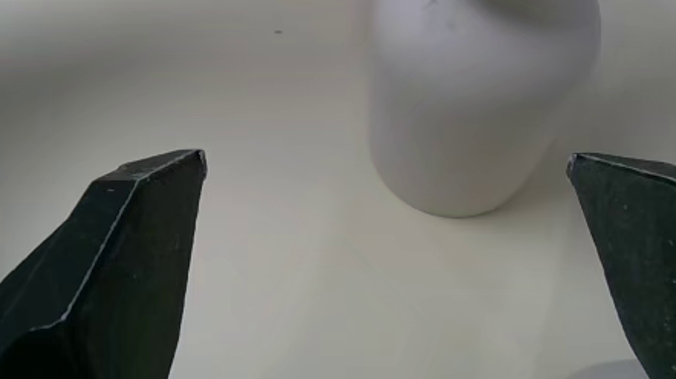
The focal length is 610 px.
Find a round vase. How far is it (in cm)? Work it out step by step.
Location: (484, 89)
Endpoints: (373, 36), (600, 45)
Apparent size = sqrt((600 - 373)**2 + (45 - 36)**2) = 227 px
Actual size ~ 7.8 cm
Distance from the camera = focal length * actual size / apparent size = 610 * 7.8 / 227 = 21.0 cm
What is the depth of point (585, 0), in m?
0.196
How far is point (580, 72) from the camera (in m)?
0.204
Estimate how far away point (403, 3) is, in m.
0.205
